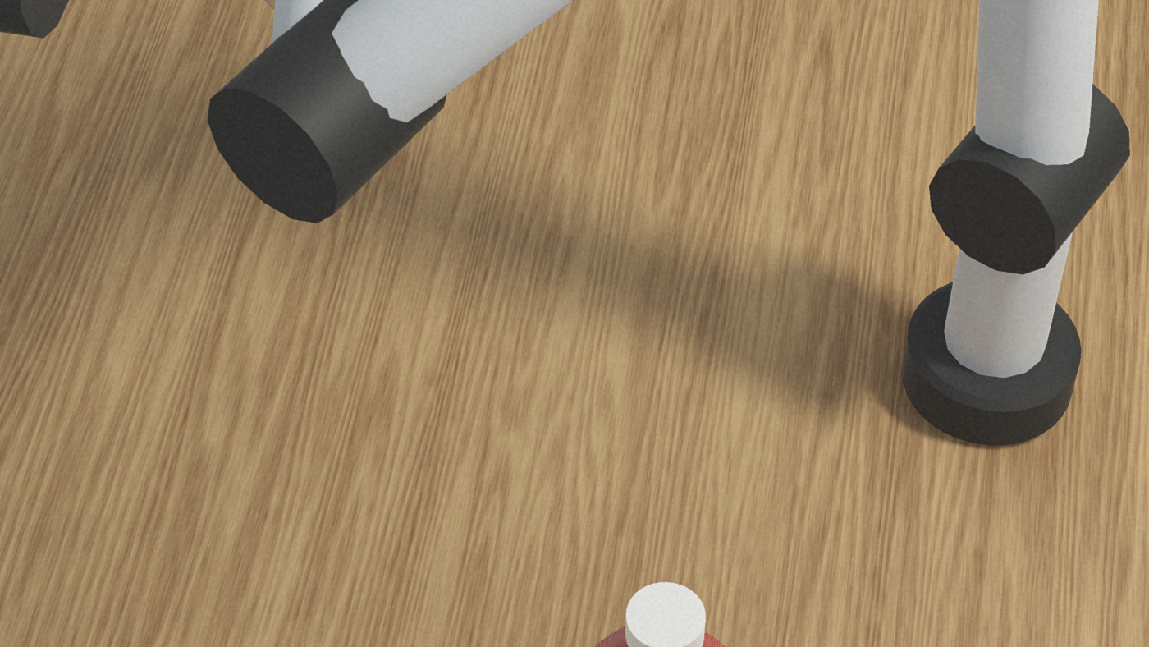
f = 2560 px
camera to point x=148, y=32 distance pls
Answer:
Roughly 142 centimetres.
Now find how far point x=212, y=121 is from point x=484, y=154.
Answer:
approx 39 centimetres
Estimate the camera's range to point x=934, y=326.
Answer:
125 centimetres.
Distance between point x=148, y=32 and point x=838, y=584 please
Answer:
51 centimetres or so.
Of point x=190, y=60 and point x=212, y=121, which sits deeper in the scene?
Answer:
Point x=190, y=60 is the more distant one.
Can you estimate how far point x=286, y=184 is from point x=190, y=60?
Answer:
Looks like 45 centimetres.
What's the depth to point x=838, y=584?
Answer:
The depth is 119 centimetres.
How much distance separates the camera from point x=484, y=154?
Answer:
Close to 137 centimetres.
